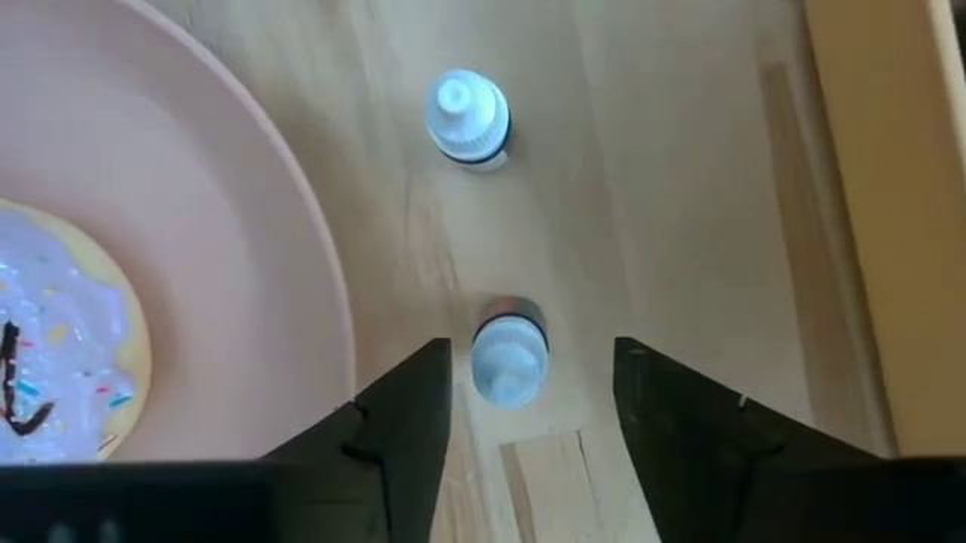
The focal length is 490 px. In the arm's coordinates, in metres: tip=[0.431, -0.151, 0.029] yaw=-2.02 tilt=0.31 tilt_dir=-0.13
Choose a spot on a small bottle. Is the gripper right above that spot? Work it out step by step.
Small bottle: at (510, 347)
Going straight down, the gripper lands at: (538, 355)
Gap right in the picture ≈ -0.006 m
Gap up in the picture ≈ 0.003 m
Picture right, in the arm's axes = (cos(yaw), sin(yaw)) = (cos(-2.02), sin(-2.02)) = (-0.434, -0.901)
Picture up, in the arm's axes = (-sin(yaw), cos(yaw)) = (0.901, -0.434)
Move = gap right · picture right + gap up · picture up = -0.006 · (-0.434, -0.901) + 0.003 · (0.901, -0.434) = (0.005, 0.004) m
Goal = tip + move = (0.431, -0.151) + (0.005, 0.004) = (0.436, -0.147) m
Distance to move = √(0.005² + 0.004²) = 0.006 m
Lined up (within 0.02 m)? 0.006 < 0.02, so yes
